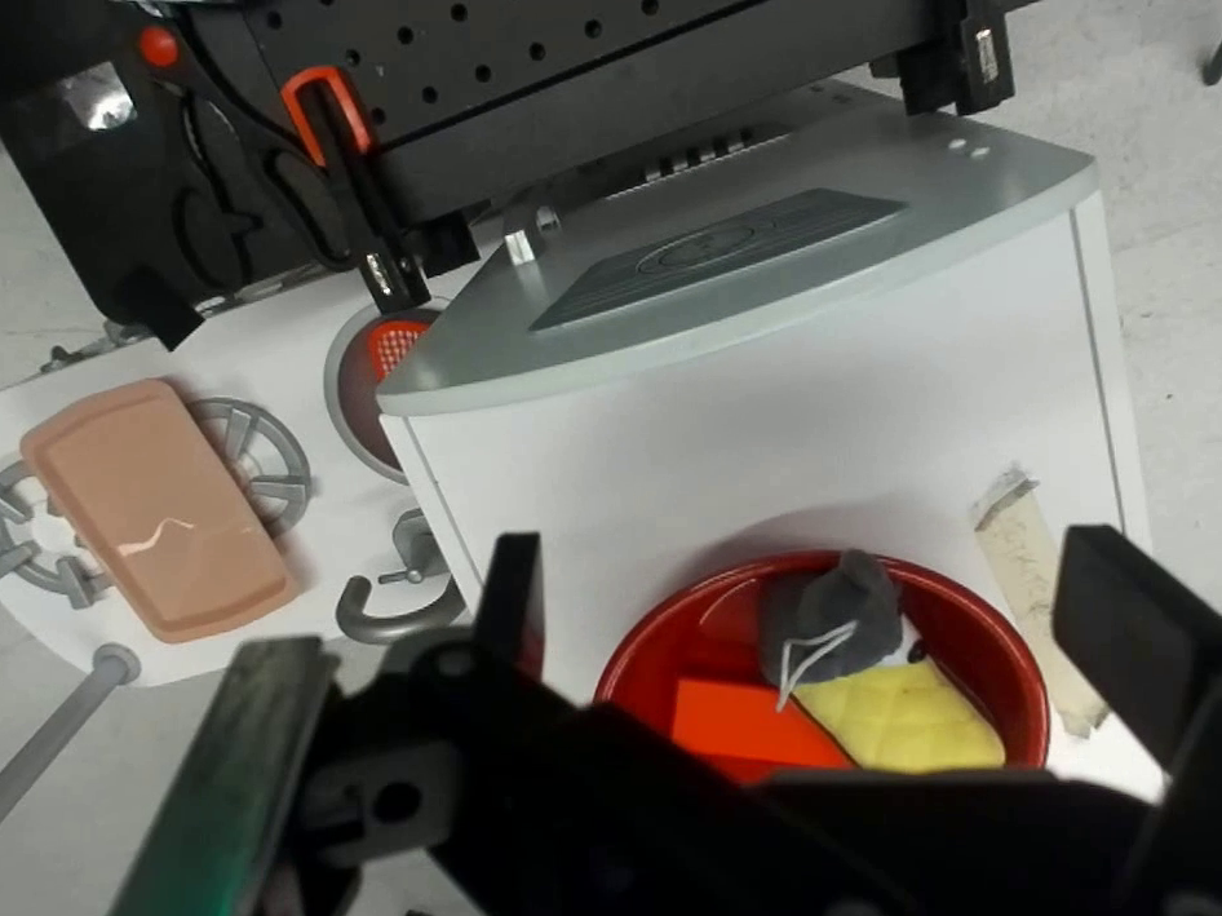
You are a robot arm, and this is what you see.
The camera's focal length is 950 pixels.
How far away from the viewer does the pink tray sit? about 786 mm
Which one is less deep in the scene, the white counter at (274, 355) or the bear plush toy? the bear plush toy
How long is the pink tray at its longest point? about 226 mm
